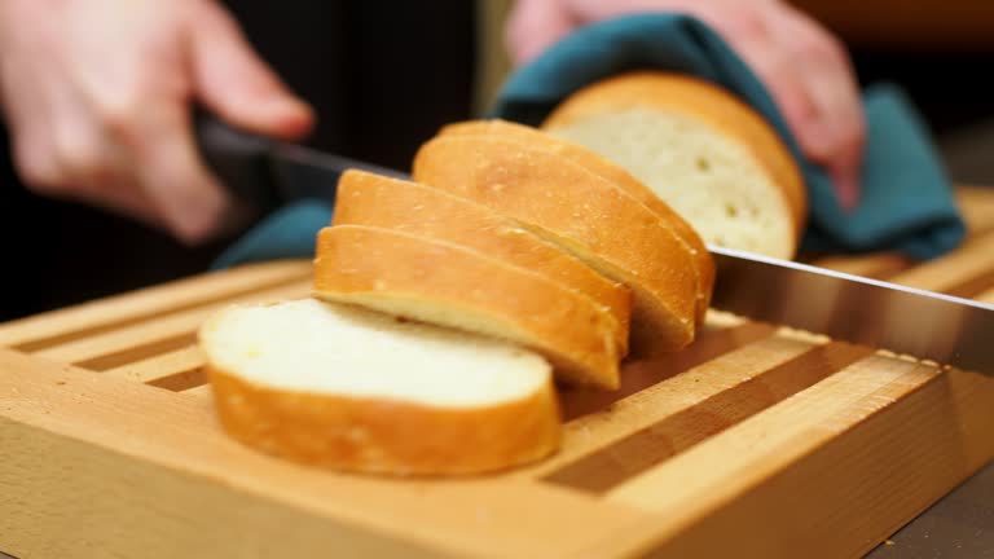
Depth estimate for the blue-green towel, please. Report lengths in m. Roughly is fine.
0.71 m
